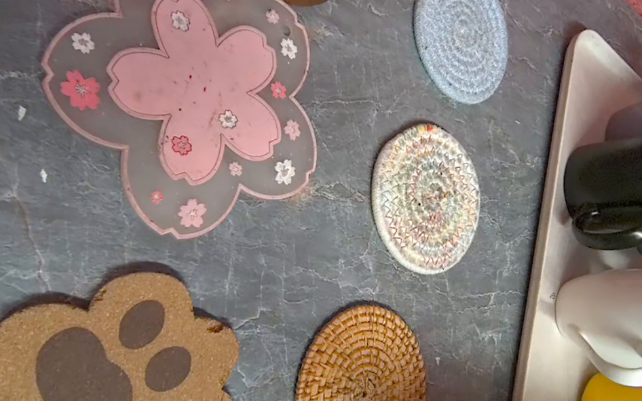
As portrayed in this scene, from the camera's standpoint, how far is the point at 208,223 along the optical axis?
0.843 feet

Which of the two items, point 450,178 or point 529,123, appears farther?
point 529,123

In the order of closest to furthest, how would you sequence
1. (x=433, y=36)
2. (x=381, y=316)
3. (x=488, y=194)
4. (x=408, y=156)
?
(x=381, y=316), (x=408, y=156), (x=433, y=36), (x=488, y=194)

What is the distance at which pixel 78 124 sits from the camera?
0.740 feet

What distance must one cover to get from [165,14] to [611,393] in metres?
0.457

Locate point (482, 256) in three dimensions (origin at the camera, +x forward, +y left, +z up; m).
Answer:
(0.383, -0.133, -0.043)

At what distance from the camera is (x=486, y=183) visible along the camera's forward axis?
39.1cm

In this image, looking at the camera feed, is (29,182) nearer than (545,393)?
Yes

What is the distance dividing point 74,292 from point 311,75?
0.606ft

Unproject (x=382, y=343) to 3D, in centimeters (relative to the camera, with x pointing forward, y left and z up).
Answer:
(31.5, -4.2, -9.2)

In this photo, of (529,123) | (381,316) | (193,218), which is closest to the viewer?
(193,218)

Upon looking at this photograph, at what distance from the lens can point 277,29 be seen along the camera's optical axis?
29.0cm

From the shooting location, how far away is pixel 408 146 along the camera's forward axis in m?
0.337

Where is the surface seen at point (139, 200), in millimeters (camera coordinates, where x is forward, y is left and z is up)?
(239, 96, 0)

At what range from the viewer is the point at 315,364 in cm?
28.5

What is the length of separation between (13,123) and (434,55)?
0.283 metres

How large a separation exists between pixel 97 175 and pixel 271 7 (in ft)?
0.470

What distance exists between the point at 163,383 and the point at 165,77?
6.00 inches

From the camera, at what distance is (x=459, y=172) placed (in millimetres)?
364

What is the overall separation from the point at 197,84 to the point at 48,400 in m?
0.167

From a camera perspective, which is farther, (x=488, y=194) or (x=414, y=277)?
(x=488, y=194)

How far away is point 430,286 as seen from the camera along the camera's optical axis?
0.349m

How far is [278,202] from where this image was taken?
285 mm
